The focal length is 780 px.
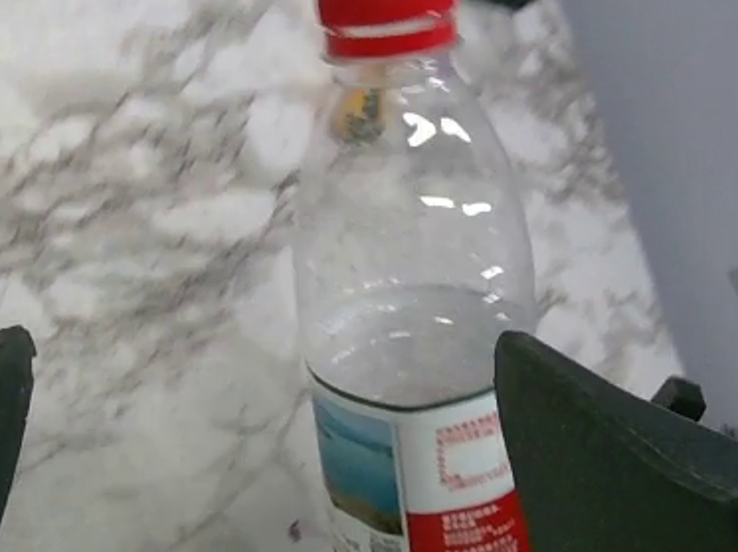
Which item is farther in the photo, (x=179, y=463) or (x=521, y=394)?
(x=179, y=463)

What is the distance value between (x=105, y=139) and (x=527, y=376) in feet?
0.847

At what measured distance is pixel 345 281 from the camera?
0.205 metres

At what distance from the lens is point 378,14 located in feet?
0.576

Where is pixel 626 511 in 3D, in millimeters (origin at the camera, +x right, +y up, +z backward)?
(30, -28, -95)

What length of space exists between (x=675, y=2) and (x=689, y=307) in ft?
0.878

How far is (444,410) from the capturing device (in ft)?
0.684

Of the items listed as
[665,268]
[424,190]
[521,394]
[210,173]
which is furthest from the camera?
[665,268]

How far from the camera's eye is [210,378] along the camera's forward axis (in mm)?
342

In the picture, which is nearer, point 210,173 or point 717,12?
point 210,173

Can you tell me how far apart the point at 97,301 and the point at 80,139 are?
0.236ft

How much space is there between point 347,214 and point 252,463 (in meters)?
0.184

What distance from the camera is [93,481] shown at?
291 mm

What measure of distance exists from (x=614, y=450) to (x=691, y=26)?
26.81 inches

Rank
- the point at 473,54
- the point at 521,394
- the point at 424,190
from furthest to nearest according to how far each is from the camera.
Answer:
1. the point at 473,54
2. the point at 424,190
3. the point at 521,394

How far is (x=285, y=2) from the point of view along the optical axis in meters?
0.445

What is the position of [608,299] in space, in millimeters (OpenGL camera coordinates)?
(187, -18, -631)

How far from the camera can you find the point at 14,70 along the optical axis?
1.015ft

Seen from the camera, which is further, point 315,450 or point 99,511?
point 315,450

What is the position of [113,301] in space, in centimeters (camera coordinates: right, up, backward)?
(-10.7, -1.1, -31.7)

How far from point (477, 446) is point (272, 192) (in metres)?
0.220

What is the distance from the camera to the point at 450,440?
211 millimetres

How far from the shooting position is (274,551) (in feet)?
1.126
